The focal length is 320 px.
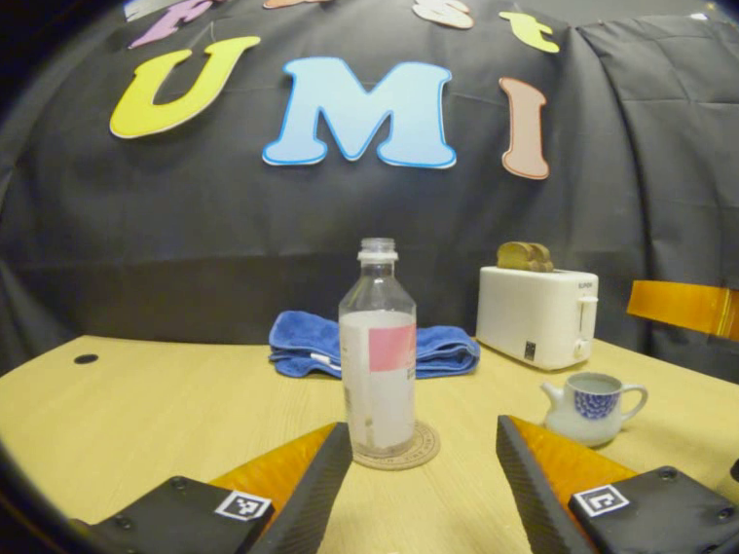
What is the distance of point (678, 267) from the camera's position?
0.443 metres

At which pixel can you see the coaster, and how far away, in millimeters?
(409,454), 228 millimeters

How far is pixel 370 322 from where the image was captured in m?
0.214

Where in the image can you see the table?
[166, 409]

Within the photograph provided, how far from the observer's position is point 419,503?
167 millimetres

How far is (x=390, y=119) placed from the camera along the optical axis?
1.859ft

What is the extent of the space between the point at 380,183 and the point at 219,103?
0.444 m

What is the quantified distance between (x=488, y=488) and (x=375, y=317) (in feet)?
0.601

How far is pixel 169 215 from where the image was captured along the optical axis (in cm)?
53.8

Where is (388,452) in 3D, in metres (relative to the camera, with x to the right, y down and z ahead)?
(0.011, 0.167, 0.223)

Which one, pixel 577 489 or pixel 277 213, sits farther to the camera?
pixel 277 213

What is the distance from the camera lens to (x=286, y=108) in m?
0.548

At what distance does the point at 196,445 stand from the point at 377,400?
210mm

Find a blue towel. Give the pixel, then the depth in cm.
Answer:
[444,351], 42.1 cm

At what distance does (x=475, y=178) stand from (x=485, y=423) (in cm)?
51.7

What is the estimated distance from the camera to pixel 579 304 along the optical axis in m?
0.375

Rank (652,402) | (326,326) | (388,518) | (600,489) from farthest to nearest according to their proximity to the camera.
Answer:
(326,326) → (652,402) → (388,518) → (600,489)

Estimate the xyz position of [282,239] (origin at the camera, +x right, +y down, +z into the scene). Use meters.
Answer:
(-0.162, -0.080, 0.555)

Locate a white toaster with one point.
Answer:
(536, 317)

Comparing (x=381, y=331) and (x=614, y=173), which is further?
(x=614, y=173)

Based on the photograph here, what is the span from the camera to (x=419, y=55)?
0.581 meters
